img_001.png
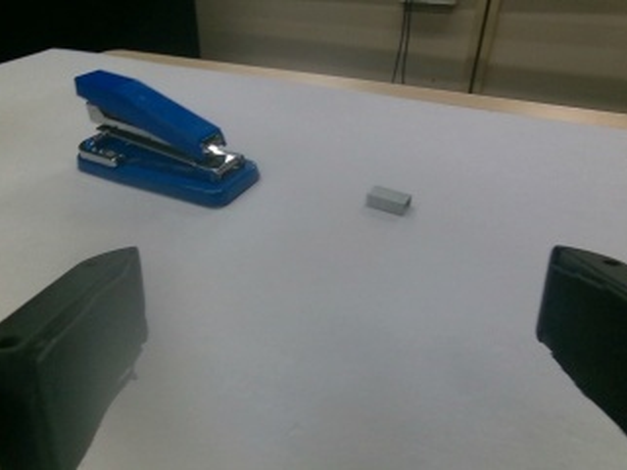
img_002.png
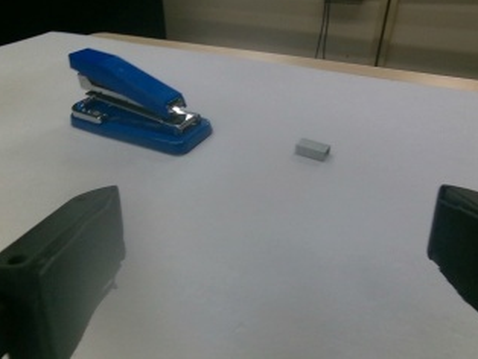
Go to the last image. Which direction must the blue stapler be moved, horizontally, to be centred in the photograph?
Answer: right
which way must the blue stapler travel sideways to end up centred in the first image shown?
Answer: right
